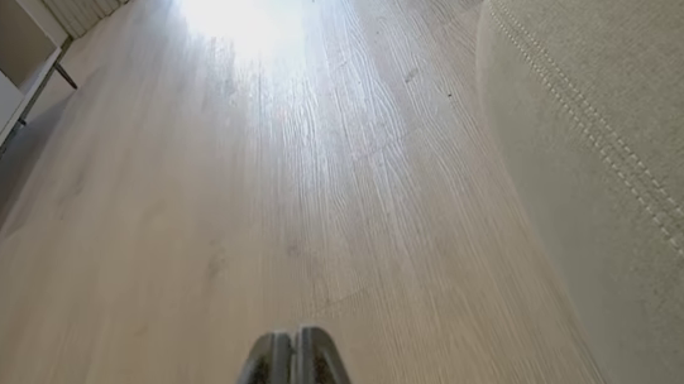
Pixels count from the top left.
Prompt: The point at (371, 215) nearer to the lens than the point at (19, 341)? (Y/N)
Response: Y

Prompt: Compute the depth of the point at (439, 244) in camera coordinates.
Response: 31.4 inches

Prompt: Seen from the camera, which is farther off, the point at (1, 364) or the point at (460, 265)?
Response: The point at (1, 364)

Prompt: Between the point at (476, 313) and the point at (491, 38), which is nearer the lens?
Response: The point at (491, 38)

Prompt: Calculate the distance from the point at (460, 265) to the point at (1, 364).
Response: 38.1 inches

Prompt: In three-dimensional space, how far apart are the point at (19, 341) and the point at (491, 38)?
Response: 46.1 inches

